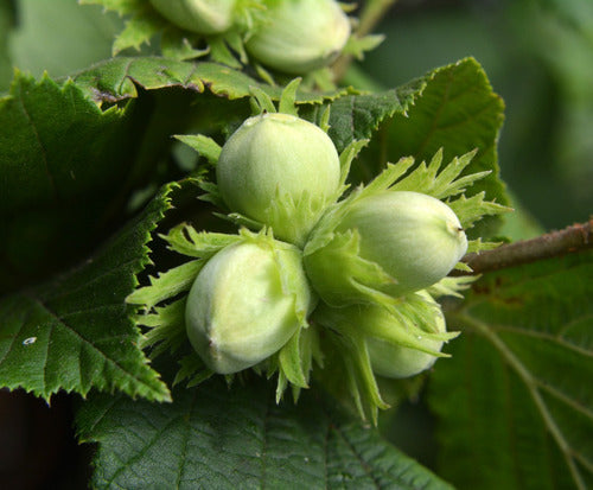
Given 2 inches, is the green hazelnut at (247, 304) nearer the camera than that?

No

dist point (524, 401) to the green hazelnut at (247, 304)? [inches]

My estimate is 3.4 inches.

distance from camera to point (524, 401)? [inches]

Looks like 8.1 inches.

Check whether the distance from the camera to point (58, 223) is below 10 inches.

Yes

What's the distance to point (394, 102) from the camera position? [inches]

Roughly 6.5 inches.

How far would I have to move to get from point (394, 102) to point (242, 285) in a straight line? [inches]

Straight line: 1.7 inches.

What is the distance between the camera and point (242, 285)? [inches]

Roughly 5.5 inches.

